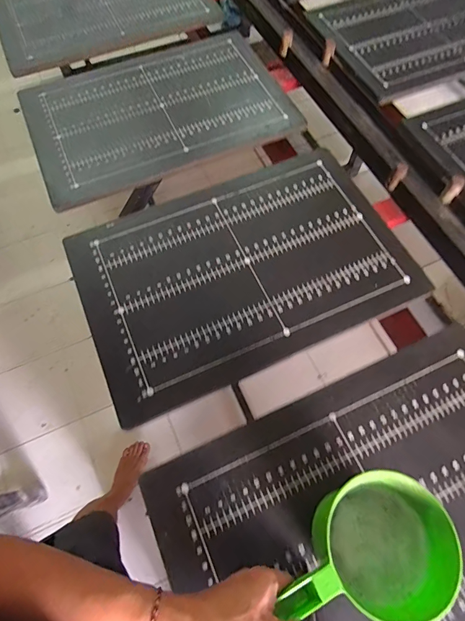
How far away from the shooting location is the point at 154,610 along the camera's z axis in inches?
12.44

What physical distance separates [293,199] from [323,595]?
656mm

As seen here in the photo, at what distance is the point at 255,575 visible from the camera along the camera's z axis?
1.203ft

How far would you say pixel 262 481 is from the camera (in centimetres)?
54.3

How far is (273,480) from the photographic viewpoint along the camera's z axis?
54.3cm

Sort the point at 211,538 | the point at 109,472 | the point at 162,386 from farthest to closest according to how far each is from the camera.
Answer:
the point at 109,472
the point at 162,386
the point at 211,538

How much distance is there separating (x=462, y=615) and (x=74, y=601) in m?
0.49

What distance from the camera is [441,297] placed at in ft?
5.68

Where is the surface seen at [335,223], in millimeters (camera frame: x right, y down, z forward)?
(208, -176, 740)

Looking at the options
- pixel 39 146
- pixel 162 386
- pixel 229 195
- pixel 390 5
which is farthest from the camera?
pixel 390 5

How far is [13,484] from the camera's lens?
140.0 cm

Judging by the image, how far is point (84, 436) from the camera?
1445 mm

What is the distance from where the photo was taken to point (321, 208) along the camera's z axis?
75.5 cm

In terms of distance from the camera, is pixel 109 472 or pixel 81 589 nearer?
pixel 81 589

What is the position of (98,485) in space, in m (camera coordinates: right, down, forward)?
(-0.498, 0.647, 1.355)

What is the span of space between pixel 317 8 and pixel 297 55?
0.30 metres

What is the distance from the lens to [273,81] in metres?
0.94

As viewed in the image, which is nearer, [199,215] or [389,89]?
[199,215]

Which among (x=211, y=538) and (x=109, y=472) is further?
(x=109, y=472)

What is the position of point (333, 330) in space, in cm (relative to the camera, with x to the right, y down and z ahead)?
(17.9, 3.4, 64.4)

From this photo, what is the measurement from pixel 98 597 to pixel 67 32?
50.69 inches

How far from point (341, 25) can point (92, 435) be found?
1603mm

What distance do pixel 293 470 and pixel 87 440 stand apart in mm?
1142
